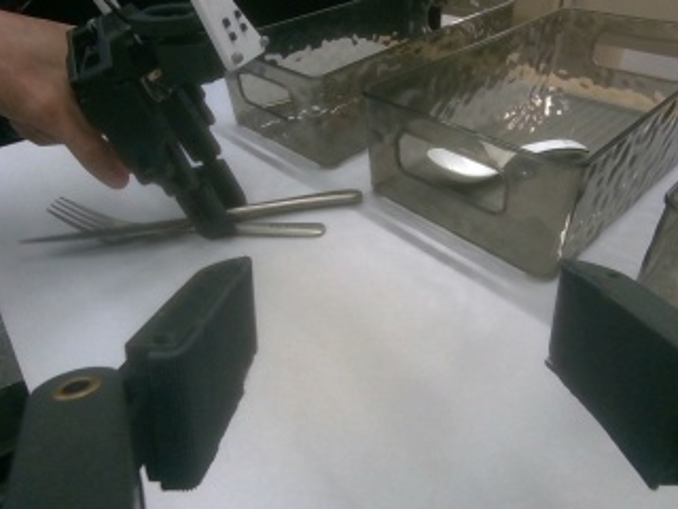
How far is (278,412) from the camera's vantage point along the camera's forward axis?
0.216 m

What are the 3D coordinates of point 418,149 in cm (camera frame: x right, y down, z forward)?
(5.4, -7.1, 31.0)

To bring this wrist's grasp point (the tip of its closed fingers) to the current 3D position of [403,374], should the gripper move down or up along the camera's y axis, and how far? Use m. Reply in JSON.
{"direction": "down", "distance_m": 0.050}

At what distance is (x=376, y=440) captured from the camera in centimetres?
20.0

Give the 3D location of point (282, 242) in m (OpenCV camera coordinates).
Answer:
(-0.037, -0.008, 0.313)

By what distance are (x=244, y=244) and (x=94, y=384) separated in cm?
25.3

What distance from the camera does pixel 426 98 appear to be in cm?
34.2

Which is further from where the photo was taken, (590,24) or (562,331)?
(590,24)

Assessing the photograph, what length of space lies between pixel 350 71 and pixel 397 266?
158 millimetres

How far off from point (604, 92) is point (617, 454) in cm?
36.0

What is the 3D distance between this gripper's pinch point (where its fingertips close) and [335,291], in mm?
162

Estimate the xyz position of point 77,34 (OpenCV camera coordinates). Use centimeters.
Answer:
(-13.1, -11.0, 23.5)

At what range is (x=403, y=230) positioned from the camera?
1.016 feet

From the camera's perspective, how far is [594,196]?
23.7cm

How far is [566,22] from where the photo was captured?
0.412 m

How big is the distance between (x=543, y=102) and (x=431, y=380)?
1.091 feet

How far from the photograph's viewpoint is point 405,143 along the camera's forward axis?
30.1 cm

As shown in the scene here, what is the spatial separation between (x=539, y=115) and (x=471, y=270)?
220mm

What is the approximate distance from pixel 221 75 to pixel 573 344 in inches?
8.89

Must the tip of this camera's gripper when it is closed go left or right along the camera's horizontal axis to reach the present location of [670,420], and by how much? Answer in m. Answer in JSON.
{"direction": "right", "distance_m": 0.036}

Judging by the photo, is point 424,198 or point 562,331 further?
point 424,198

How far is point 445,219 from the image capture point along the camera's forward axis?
0.966ft

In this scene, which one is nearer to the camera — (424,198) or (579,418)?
(579,418)

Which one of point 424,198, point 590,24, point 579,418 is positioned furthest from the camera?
point 590,24

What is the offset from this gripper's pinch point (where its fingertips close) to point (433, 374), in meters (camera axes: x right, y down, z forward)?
(0.032, 0.049, 0.109)

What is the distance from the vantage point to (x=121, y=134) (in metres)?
0.252

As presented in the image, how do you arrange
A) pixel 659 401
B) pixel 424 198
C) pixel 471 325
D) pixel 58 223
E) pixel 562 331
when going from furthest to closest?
pixel 58 223, pixel 424 198, pixel 471 325, pixel 562 331, pixel 659 401
